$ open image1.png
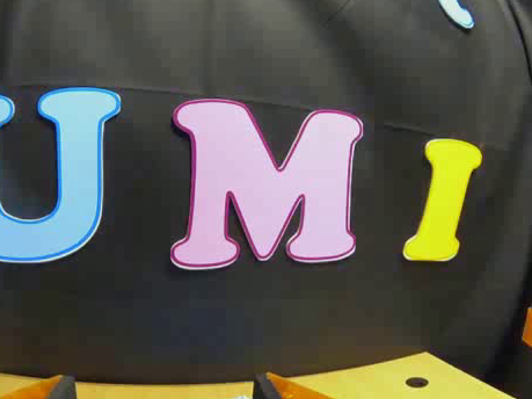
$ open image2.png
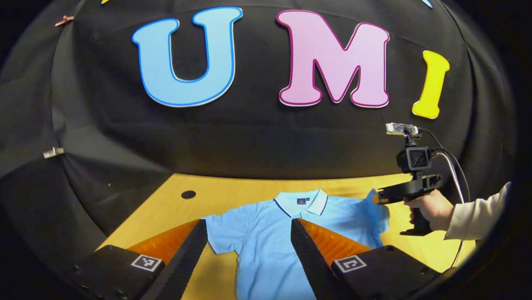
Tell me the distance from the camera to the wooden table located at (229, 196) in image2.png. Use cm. 55.6
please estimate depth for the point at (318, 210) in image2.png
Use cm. 47.6
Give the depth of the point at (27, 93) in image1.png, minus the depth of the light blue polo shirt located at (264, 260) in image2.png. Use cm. 18.3
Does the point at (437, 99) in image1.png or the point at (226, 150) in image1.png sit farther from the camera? point at (437, 99) in image1.png
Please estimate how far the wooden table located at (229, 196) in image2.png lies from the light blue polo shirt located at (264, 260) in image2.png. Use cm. 29.0
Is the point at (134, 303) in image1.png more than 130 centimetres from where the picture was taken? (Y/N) N
